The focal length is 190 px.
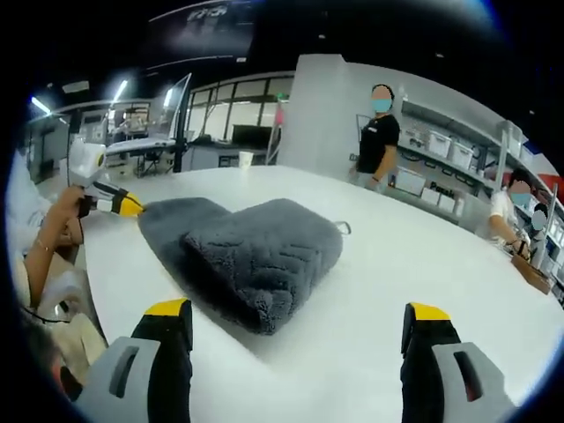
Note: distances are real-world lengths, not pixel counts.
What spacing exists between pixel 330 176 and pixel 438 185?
5.554ft

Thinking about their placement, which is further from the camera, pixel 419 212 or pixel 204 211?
pixel 419 212

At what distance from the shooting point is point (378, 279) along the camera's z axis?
25.3cm

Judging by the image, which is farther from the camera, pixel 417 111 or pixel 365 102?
pixel 365 102

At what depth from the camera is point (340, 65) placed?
2097mm

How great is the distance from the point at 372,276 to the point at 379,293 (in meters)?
0.04

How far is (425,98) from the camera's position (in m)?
1.77

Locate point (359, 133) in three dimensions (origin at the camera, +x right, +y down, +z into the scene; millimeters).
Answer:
(998, -1268, 2401)

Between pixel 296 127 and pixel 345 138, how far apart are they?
30.83 inches

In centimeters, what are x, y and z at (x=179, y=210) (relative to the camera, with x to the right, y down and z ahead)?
(-21.2, -1.8, 30.6)

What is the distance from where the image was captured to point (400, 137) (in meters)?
1.77

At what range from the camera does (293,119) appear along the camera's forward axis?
2.64m

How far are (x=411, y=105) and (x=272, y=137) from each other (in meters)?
2.05

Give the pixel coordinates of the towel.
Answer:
(256,251)

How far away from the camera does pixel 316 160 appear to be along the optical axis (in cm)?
274.9

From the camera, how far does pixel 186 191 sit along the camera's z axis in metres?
0.45

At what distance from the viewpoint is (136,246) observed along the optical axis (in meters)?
0.20

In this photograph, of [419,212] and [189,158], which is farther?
[189,158]
